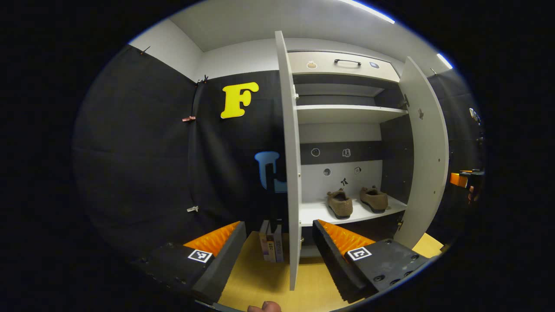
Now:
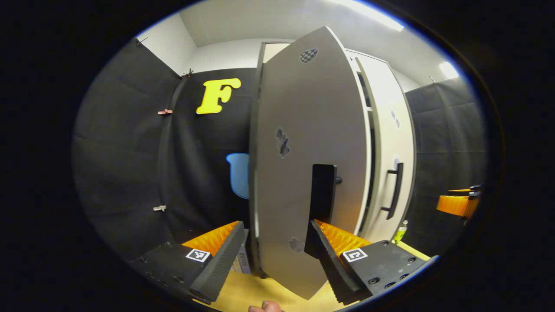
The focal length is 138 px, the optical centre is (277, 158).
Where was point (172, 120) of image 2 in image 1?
[197, 126]
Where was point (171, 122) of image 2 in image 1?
[196, 128]
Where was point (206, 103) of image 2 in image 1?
[229, 108]
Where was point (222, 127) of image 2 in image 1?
[247, 129]
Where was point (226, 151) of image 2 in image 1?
[254, 151]
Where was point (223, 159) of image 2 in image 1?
[252, 158]
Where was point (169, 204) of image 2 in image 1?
[201, 205]
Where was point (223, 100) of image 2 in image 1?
[245, 104]
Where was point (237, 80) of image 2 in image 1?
[255, 84]
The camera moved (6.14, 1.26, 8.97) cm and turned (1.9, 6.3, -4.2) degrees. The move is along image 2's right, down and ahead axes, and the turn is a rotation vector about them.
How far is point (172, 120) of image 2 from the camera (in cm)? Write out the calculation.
In image 1: (197, 126)
Lens distortion: too large to triangulate
Depth: about 72.3 cm
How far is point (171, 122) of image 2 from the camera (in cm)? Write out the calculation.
In image 1: (196, 128)
Lens distortion: too large to triangulate
Depth: about 71.5 cm
